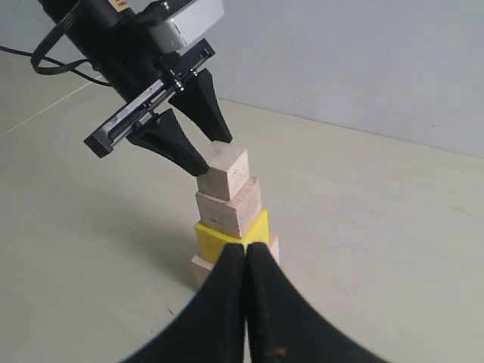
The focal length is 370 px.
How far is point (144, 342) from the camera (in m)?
0.461
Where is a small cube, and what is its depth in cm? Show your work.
Pixel: (228, 160)
Opposite edges: (218, 197), (230, 144)
Span in pixels = √((230 − 218)² + (197 − 144)²) = 54 px
Real span ≈ 5.4 cm
Distance from the camera = focal length × real span ÷ span in pixels = 370 × 5.4 ÷ 54 = 37.0 cm
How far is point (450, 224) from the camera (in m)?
0.559
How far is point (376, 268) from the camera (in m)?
0.512
